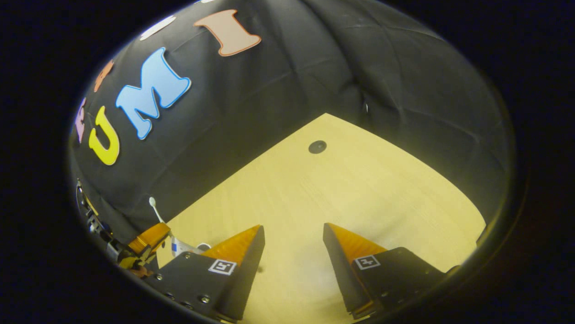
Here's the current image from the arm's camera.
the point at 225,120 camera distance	46.1 cm
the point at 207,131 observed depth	45.5 cm
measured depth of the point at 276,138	57.0 cm
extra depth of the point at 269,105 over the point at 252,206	13.3 cm
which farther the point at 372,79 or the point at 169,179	the point at 169,179
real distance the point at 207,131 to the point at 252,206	33.0 cm
